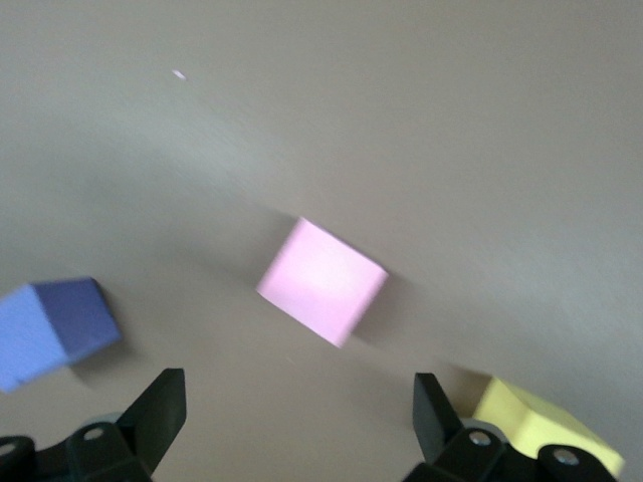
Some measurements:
planar gripper move to the pink block at pixel column 317, row 278 - Right 0.01 m, then up 0.03 m
tool tip to the light blue block at pixel column 56, row 321 along axis - 0.11 m
the pink block at pixel column 317, row 278 depth value - 0.26 m
the light blue block at pixel column 56, row 321 L/R of the jaws - Left
